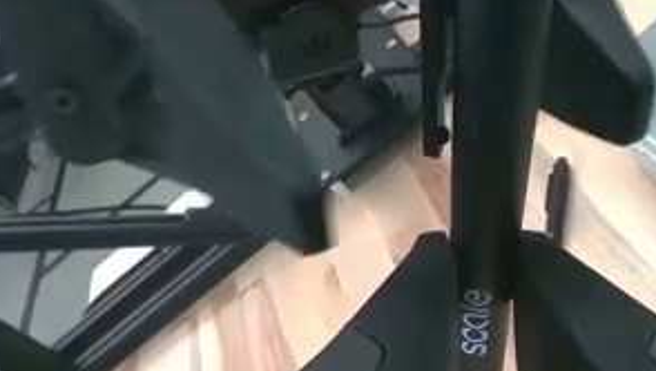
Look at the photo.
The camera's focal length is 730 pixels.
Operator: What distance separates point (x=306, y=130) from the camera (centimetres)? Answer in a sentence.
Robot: That's 64.9 cm.
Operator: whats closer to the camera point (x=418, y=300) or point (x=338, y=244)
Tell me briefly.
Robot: Closer: point (x=418, y=300)
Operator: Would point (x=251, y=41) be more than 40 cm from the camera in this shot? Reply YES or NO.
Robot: NO
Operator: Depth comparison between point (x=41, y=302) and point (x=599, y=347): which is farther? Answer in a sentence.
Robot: Point (x=41, y=302) is farther.
